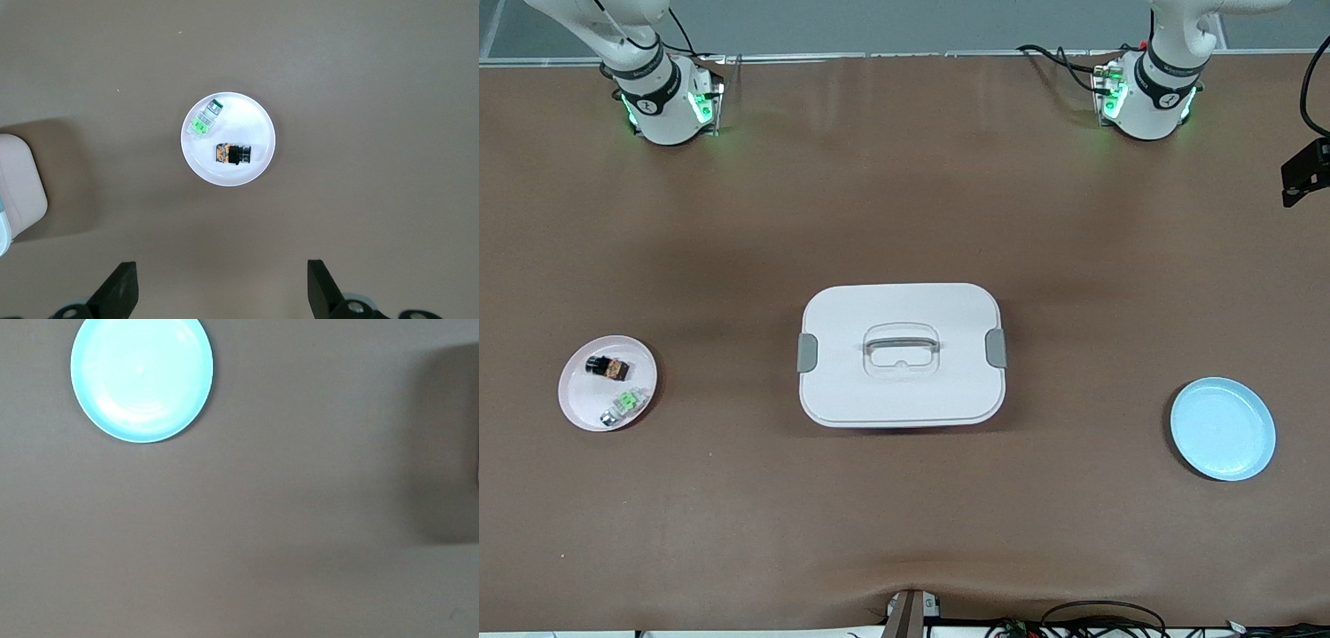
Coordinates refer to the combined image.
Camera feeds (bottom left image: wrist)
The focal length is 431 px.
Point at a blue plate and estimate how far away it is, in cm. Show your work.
Position in the image: (142, 367)
Endpoints: (70, 367), (213, 367)
Size in the image = 213 - 70 = 143 px
Actual size ≈ 18.6 cm
Distance = focal length × actual size / size in the image = 431 × 18.6 / 143 = 56.1 cm
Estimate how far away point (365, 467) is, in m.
0.575
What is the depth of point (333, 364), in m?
0.549
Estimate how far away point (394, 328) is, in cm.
53.5
